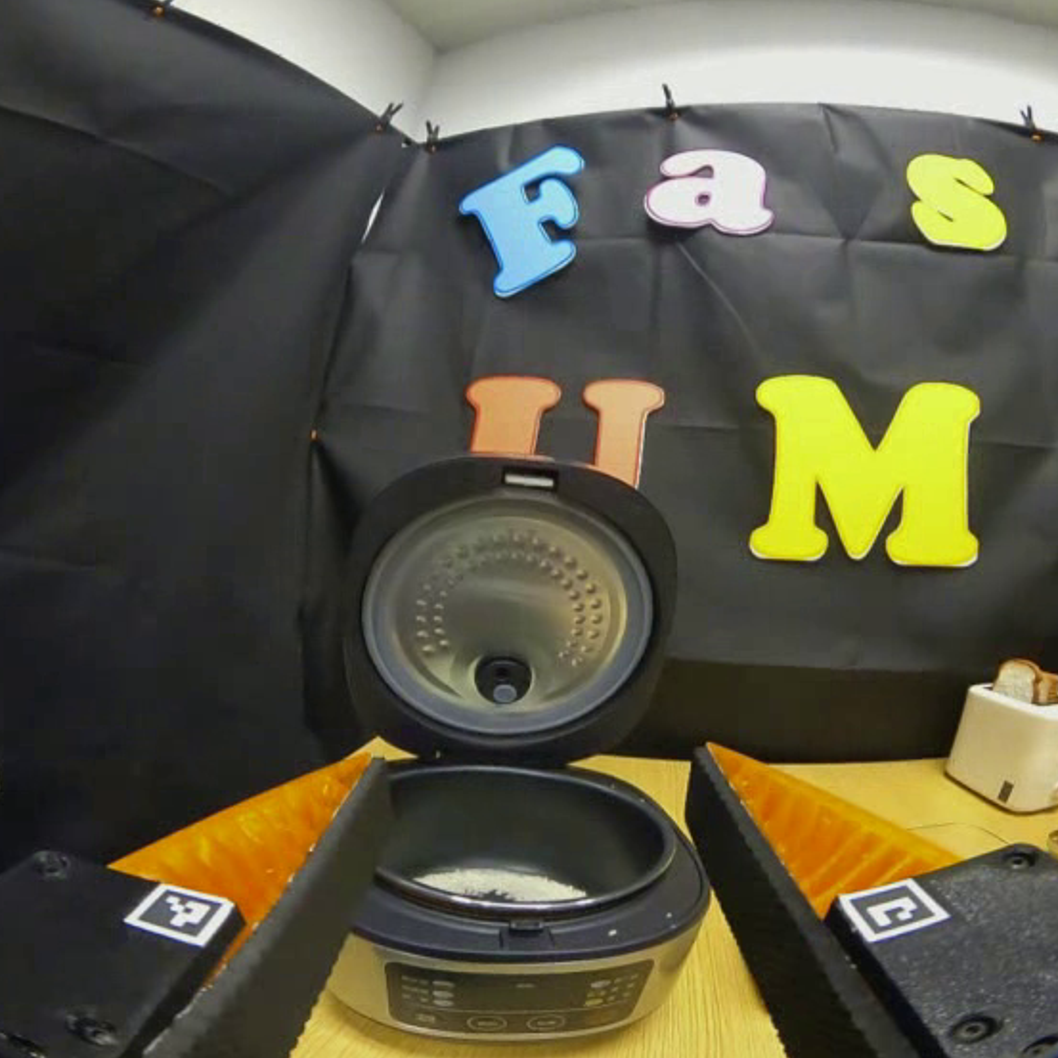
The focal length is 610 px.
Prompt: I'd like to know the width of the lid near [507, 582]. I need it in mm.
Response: Around 219 mm across.

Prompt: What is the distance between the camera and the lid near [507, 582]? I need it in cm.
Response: The lid near [507, 582] sits about 41.5 cm away.

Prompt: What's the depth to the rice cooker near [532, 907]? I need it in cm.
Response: Roughly 23.1 cm.

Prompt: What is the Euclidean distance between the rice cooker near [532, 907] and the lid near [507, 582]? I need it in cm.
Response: It's about 24.2 cm.

